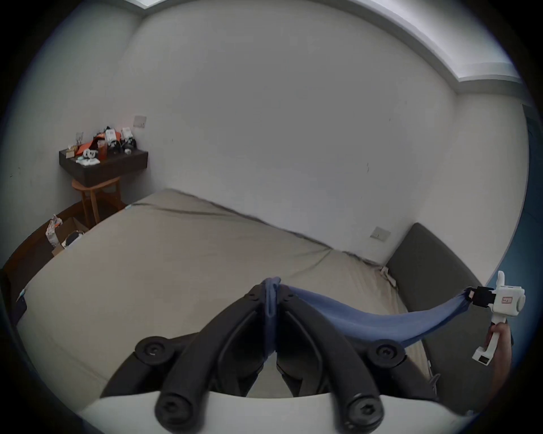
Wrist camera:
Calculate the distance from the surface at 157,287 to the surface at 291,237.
86.6 centimeters
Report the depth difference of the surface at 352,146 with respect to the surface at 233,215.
-22.4 centimeters
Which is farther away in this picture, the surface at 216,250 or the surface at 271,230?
the surface at 271,230
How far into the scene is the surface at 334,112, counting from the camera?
79.2 centimeters
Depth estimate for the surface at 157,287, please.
45.4 centimeters
